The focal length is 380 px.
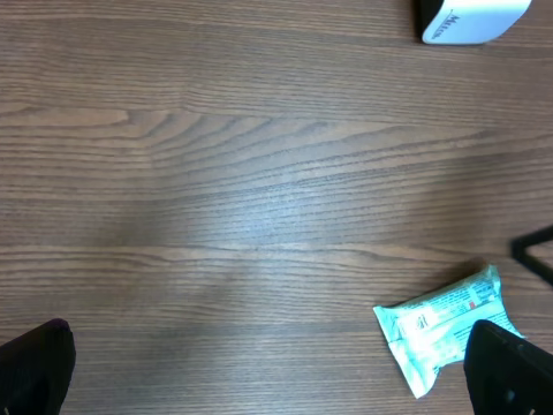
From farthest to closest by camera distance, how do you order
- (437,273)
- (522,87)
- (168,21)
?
(522,87) → (437,273) → (168,21)

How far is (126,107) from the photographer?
0.333 meters

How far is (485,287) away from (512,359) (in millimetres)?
320

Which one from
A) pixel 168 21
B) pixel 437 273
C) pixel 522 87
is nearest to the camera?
pixel 168 21

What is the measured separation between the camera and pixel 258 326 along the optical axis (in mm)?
336

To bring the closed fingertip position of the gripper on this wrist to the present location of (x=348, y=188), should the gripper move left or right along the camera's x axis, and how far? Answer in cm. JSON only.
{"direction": "right", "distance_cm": 7.3}

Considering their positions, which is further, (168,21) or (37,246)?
(168,21)

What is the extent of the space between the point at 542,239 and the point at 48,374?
31.7 cm

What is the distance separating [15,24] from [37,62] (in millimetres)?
39

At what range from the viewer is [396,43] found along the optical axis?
38.8 cm

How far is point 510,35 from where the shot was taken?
0.414 m

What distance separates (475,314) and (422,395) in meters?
0.093

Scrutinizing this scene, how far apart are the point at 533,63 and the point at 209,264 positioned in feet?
1.343

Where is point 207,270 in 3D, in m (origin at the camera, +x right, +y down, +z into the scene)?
(-0.061, 0.056, 0.333)

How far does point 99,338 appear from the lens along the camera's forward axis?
12.25 inches

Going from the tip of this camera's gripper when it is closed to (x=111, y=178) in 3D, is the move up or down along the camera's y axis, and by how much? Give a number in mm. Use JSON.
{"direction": "up", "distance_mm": 60}

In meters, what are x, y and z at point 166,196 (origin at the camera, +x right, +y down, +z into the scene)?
(-0.099, -0.010, 0.332)

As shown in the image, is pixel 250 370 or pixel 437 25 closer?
pixel 250 370

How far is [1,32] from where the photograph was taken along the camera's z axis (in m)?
0.319

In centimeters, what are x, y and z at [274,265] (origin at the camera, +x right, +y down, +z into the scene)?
(-0.2, 5.3, 34.4)

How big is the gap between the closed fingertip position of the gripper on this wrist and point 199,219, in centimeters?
25.0

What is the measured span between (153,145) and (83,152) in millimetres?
61

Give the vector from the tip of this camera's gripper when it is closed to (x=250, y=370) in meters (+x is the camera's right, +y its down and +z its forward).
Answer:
(-0.019, 0.111, 0.236)

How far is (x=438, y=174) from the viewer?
0.382 m

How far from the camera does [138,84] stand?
0.336 meters

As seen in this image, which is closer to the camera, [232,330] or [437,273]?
[232,330]

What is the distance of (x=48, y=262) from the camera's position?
0.309 meters
